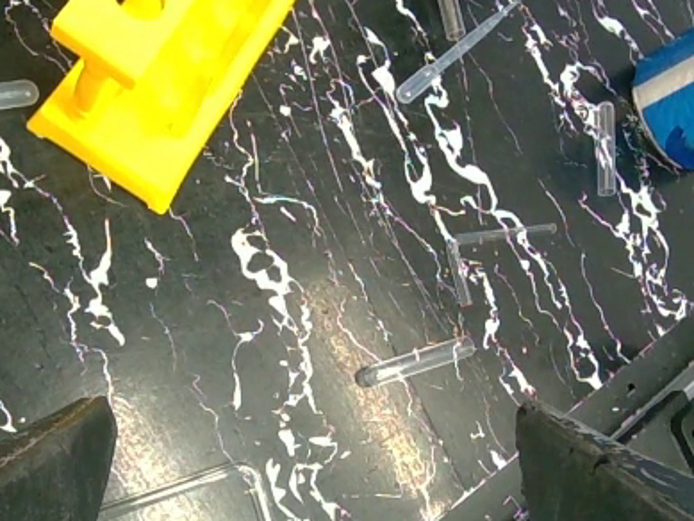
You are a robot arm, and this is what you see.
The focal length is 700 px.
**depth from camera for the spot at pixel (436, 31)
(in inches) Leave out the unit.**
19.7

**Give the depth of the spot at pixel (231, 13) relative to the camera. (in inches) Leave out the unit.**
15.9

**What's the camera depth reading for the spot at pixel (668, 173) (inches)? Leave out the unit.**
23.1

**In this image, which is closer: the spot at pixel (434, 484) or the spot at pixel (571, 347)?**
spot at pixel (434, 484)

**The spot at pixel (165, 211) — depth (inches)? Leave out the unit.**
14.5

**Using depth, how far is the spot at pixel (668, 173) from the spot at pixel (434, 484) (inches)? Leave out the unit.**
13.5

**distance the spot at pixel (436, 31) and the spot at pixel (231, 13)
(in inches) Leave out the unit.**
6.3

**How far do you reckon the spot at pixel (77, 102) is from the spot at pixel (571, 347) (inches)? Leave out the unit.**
13.8

